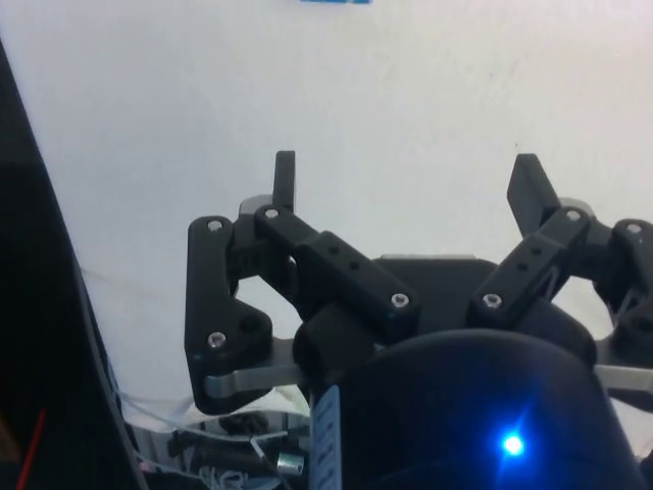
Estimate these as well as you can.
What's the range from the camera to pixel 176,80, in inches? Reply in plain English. In this image, the depth of pixel 176,80 is roughly 20.2 in.
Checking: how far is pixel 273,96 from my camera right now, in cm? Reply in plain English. In camera coordinates, pixel 273,96 has a depth of 52.4 cm.
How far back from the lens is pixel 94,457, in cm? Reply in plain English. From where the picture was taken, pixel 94,457 is about 103.9 cm away.
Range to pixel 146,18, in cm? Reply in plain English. Pixel 146,18 is at a depth of 47.6 cm.
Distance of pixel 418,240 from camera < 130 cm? yes
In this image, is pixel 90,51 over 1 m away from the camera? no
